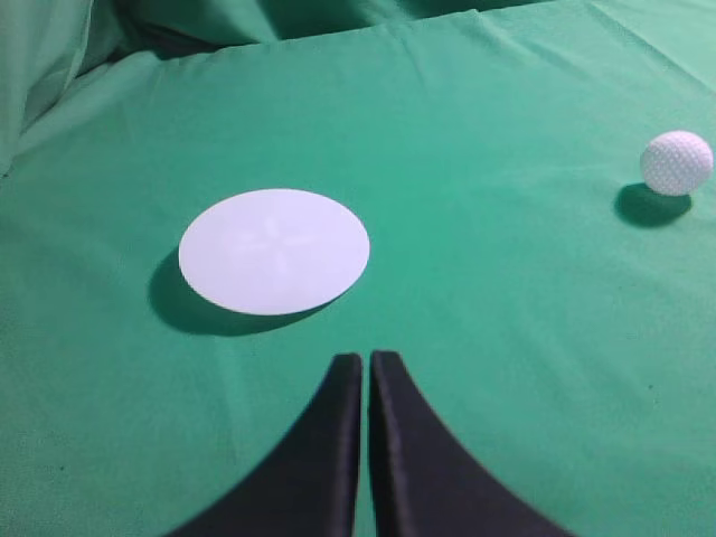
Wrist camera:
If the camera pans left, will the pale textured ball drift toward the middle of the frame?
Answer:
No.
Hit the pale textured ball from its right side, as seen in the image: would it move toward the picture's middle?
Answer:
Yes.
